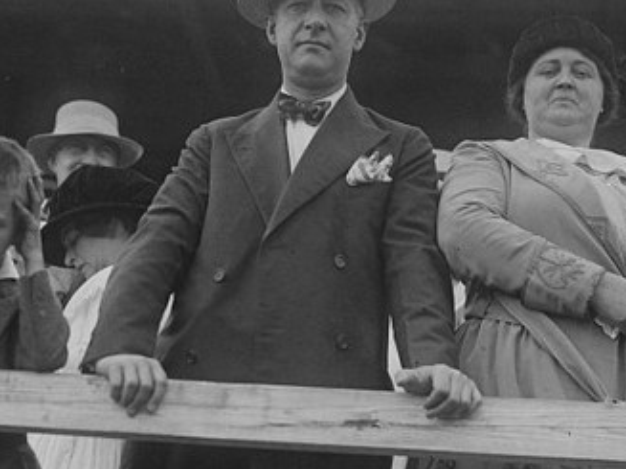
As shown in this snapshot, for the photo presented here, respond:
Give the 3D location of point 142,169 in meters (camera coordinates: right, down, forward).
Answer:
(-0.56, -0.22, 6.95)

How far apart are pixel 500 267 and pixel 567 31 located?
93cm

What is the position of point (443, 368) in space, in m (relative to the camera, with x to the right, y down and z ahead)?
(0.39, 0.40, 6.29)

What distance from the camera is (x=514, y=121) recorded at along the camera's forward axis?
22.9 feet

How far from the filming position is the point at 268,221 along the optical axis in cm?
664

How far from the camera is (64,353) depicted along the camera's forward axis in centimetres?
650

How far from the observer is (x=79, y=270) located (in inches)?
275

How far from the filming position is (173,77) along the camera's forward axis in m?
7.06

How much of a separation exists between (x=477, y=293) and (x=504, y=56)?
0.90 metres

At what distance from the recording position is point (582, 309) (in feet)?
21.2

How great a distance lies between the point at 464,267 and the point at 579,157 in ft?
1.90

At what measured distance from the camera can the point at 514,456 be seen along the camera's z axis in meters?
6.18

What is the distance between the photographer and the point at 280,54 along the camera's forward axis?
694 cm

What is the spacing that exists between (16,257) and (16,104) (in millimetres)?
734

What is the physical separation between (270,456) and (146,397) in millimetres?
418

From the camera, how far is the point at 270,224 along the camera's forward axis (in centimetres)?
662

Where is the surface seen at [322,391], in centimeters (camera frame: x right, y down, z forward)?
(3, 47, 631)

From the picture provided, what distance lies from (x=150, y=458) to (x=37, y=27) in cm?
167
